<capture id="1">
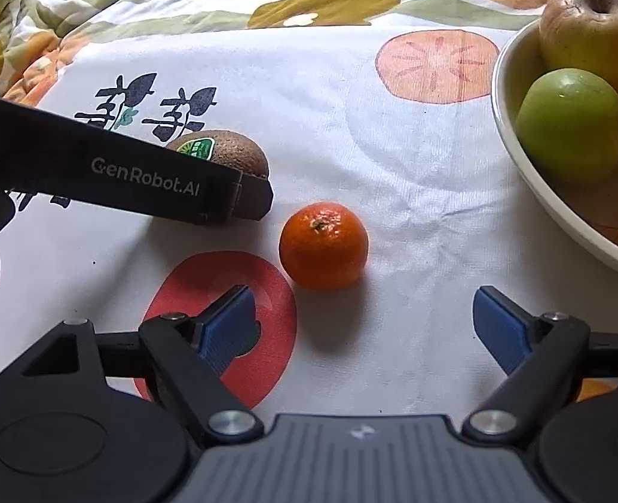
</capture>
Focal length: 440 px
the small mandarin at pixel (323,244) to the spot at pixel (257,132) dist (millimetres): 108
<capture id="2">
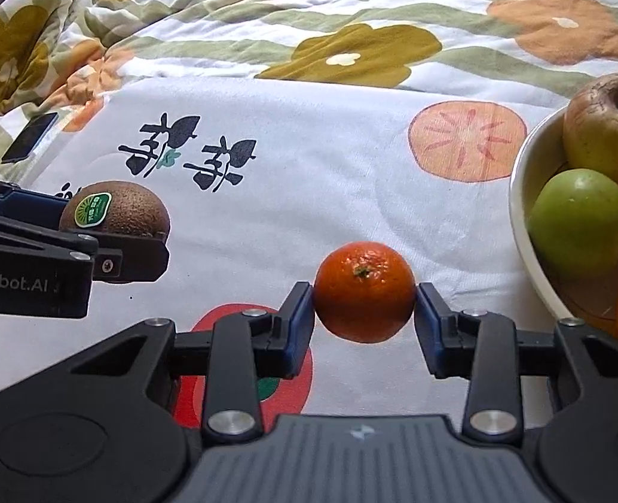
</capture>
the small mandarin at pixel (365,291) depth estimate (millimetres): 130
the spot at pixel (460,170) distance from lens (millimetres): 260
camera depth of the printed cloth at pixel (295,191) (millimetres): 278
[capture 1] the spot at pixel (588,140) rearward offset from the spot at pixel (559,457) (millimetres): 102
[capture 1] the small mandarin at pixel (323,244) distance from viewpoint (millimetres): 173
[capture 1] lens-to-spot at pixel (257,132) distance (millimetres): 251
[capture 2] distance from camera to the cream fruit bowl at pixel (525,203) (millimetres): 200
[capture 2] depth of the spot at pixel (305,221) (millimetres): 263
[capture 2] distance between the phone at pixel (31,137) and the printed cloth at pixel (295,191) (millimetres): 743
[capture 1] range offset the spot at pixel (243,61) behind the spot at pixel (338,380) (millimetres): 123
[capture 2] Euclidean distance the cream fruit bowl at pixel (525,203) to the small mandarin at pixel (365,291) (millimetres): 119
